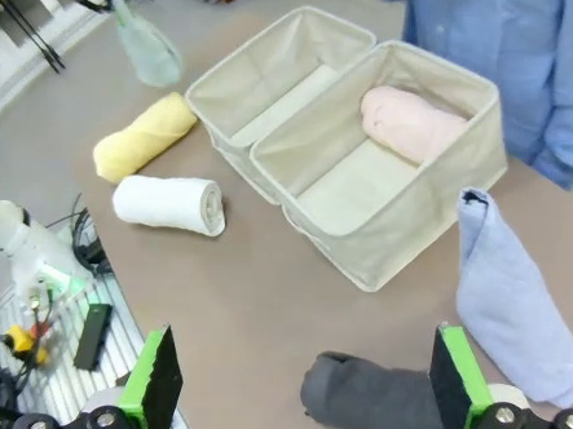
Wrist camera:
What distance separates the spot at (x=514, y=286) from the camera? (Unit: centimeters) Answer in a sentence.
The spot at (x=514, y=286) appears at a camera distance of 41.5 centimeters.
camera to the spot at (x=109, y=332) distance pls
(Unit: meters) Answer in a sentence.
The distance from the camera to the spot at (x=109, y=332) is 0.932 meters.
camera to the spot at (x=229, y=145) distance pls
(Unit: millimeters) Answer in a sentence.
The spot at (x=229, y=145) appears at a camera distance of 678 millimeters.
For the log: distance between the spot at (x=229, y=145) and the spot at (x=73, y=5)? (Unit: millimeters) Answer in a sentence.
Taking depth into account, the spot at (x=229, y=145) and the spot at (x=73, y=5) are 3976 millimeters apart.
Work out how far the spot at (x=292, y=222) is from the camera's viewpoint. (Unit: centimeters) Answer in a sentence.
Along the camera's viewing axis, the spot at (x=292, y=222) is 66.9 centimeters out.
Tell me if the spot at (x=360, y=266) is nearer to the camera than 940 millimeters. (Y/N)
Y
